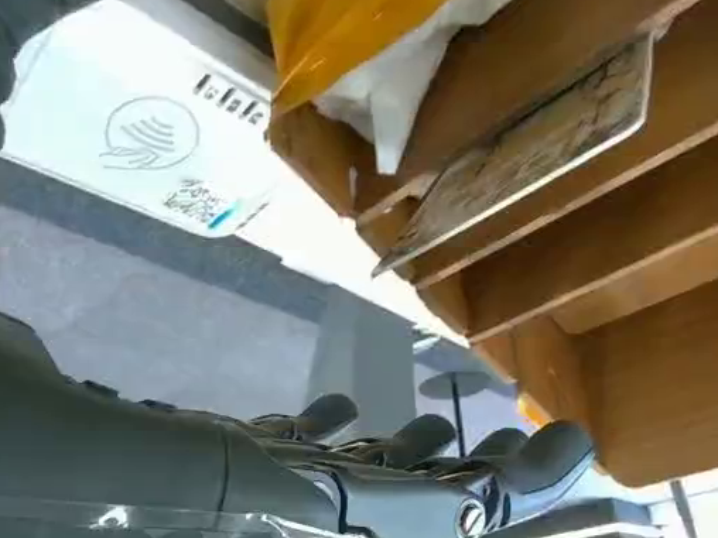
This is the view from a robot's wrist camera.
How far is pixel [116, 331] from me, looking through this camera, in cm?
193.7 centimeters, roughly.
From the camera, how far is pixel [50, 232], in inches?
It's 59.5 inches away.
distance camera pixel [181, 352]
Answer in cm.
Roughly 209.3 centimeters.
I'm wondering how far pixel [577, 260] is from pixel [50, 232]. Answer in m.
My estimate is 1.564 meters.
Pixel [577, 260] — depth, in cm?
It's 16.5 centimeters away.
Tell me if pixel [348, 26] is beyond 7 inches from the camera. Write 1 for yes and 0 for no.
0
